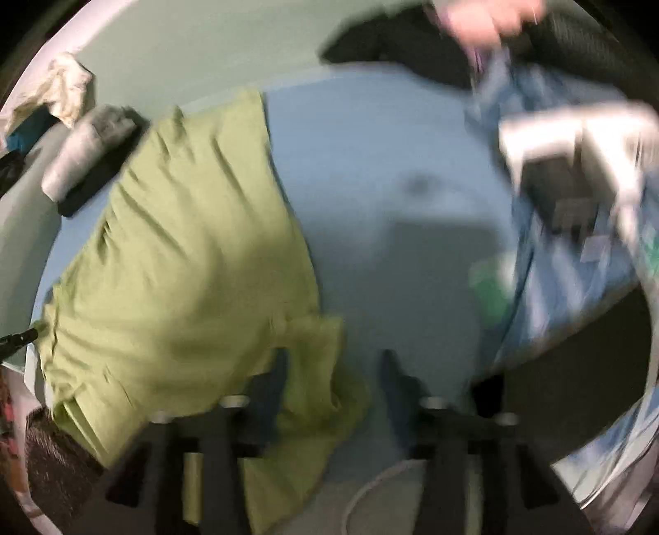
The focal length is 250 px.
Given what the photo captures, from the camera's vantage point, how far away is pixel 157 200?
0.766ft

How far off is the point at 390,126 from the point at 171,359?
308mm

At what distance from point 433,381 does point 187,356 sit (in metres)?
0.166

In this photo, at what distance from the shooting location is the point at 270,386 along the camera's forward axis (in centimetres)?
8.8

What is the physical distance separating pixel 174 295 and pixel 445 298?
200mm

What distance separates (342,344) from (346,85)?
359mm

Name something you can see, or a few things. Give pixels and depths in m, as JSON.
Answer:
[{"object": "blue sheet", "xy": [371, 173], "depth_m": 0.214}]

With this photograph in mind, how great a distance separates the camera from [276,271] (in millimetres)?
179

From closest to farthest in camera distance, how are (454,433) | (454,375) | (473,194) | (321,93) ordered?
(454,433), (454,375), (473,194), (321,93)

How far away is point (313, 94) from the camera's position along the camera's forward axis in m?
0.290

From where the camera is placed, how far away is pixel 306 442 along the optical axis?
0.433 ft

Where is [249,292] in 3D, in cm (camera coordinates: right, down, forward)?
(-5.6, 0.6, 17.6)

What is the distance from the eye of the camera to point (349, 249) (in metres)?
0.184

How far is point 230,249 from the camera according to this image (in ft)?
0.621

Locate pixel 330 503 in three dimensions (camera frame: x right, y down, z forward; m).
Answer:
(0.001, 0.135, 0.114)

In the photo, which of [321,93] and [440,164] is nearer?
[440,164]

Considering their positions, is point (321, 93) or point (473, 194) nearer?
point (473, 194)

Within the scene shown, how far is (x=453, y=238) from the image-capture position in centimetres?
17.6
